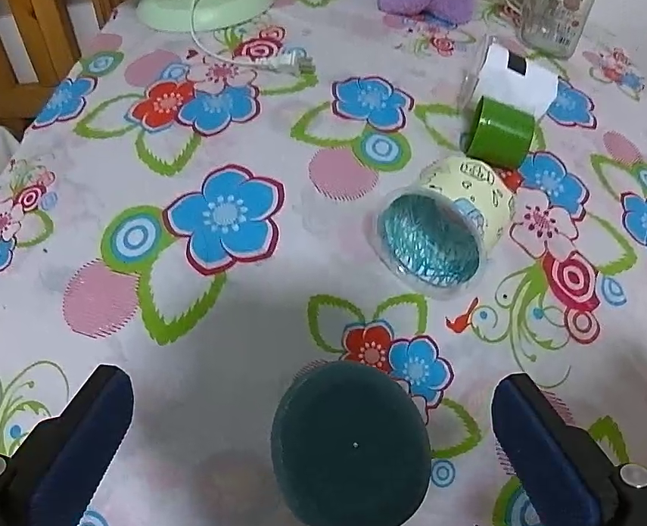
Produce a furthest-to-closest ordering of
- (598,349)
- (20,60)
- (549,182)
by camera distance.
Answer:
(20,60) > (549,182) > (598,349)

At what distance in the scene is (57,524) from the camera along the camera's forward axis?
67mm

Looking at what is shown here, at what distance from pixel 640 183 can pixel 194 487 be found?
1.473 ft

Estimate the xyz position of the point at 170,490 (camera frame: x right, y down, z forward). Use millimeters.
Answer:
(-82, 124, 222)

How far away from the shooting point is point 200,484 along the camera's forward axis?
0.226 metres

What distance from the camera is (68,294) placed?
0.281 meters

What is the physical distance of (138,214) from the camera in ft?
1.047

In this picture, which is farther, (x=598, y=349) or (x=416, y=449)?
(x=598, y=349)

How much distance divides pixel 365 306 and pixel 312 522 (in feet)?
0.549

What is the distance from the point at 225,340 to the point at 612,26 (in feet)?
2.341

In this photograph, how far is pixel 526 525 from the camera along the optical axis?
0.713ft

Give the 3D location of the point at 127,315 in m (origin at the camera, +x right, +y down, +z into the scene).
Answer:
(-0.124, 0.035, 0.276)

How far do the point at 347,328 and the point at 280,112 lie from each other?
205 mm

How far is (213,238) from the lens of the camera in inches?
12.26

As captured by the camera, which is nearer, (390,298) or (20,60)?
(390,298)

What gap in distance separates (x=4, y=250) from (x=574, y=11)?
24.19 inches

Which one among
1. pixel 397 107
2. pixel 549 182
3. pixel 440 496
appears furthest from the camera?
pixel 397 107

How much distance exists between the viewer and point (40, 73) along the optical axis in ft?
2.138

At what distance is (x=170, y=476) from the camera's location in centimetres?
22.6

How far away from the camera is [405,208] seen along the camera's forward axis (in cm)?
30.4

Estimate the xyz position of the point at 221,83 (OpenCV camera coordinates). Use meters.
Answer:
(-0.095, -0.167, 0.406)

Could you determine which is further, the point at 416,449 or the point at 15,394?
the point at 15,394

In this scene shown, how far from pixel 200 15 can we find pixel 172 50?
0.058 m
